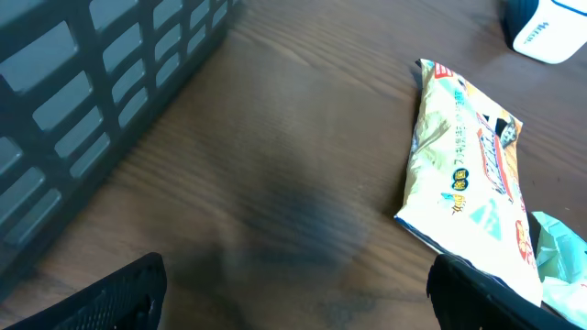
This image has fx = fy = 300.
distance camera to pixel (178, 89) (mm): 241
distance camera to pixel (154, 23) (mm): 146
distance camera to pixel (434, 109) (mm): 263
distance camera to pixel (251, 204) (mm): 211
distance camera to pixel (451, 217) (mm): 198
